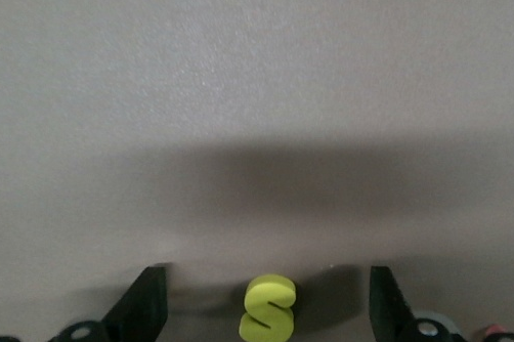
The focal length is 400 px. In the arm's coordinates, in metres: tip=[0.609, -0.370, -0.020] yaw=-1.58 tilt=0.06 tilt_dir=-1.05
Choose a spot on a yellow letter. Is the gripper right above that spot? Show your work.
Yellow letter: pixel (267, 311)
Spot straight below the gripper: (268, 279)
Error right in the image ≈ 0.000 m
Error up in the image ≈ -0.008 m
Image right, in the arm's axes = (cos(yaw), sin(yaw)) = (cos(-1.58), sin(-1.58)) = (-0.009, -1.000)
Image up, in the arm's axes = (-sin(yaw), cos(yaw)) = (1.000, -0.009)
Move = error right × image right + error up × image up = 0.000 × (-0.009, -1.000) + (-0.008) × (1.000, -0.009) = (-0.008, 0.000) m
Target = tip + move = (0.609, -0.370) + (-0.008, 0.000) = (0.601, -0.370) m
Distance to move = √((-0.008)² + 0.000²) = 0.008 m
Lined up (within 0.02 m)? 0.008 < 0.02, so yes
